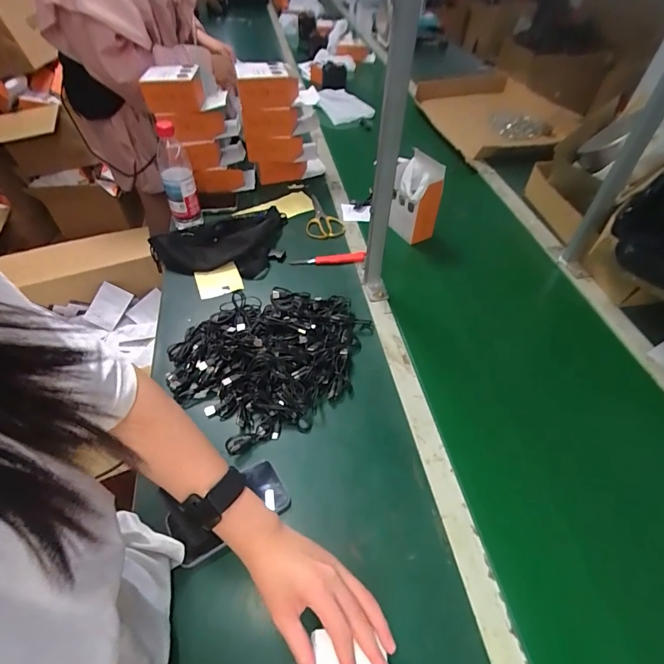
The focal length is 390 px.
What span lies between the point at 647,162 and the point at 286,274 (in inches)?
29.86

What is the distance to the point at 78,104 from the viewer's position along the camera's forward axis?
1.092 metres

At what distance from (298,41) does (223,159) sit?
1.270 m

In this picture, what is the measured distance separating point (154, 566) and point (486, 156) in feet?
4.245

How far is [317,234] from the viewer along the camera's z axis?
0.920 metres

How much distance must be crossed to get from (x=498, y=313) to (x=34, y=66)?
6.315 feet

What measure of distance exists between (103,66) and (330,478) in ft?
3.098

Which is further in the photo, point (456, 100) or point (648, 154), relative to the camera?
point (456, 100)

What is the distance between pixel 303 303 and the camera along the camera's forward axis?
0.759m

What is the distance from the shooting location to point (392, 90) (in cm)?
61.4

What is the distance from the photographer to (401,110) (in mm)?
666

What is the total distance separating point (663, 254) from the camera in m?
0.636

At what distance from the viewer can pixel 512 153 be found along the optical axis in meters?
1.160

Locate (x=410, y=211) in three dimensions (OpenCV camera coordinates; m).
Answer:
(0.174, -0.269, 0.879)

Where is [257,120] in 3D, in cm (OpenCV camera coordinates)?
(-17.9, -50.7, 94.8)

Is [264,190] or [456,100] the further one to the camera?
[456,100]

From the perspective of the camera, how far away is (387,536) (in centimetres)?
49.8

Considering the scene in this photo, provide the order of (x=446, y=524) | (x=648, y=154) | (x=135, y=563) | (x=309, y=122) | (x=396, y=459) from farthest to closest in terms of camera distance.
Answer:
(x=309, y=122) > (x=648, y=154) > (x=396, y=459) > (x=446, y=524) > (x=135, y=563)

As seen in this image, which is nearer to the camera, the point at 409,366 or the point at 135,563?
the point at 135,563

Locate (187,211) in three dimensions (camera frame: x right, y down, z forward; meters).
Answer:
(-0.319, -0.265, 0.871)

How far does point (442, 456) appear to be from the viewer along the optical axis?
57.0cm

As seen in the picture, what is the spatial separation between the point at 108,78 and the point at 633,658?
1415mm

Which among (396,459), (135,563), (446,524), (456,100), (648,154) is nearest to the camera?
(135,563)
